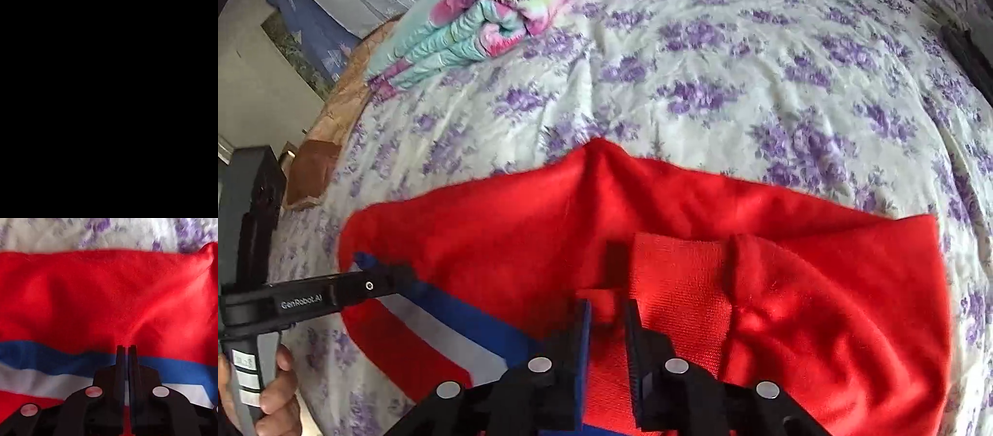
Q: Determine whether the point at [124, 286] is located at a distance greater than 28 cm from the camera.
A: No
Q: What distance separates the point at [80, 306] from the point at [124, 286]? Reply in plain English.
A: approx 2.9 cm
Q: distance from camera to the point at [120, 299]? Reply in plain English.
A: Around 11.3 cm.
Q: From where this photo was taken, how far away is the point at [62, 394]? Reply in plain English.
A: The depth is 11.4 cm.
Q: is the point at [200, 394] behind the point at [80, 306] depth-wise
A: Yes
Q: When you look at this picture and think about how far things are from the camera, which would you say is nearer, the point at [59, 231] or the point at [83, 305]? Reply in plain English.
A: The point at [83, 305], by the look of it.
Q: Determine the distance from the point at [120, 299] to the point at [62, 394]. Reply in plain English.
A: 6.5 cm
